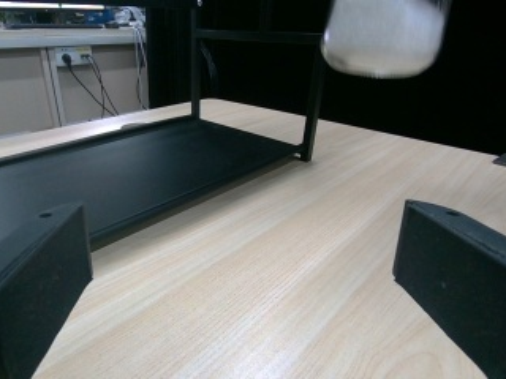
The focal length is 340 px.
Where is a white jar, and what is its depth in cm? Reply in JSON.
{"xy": [385, 35], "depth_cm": 18.9}
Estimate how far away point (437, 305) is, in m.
0.083
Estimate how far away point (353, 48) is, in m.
0.204
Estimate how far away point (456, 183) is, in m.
0.374
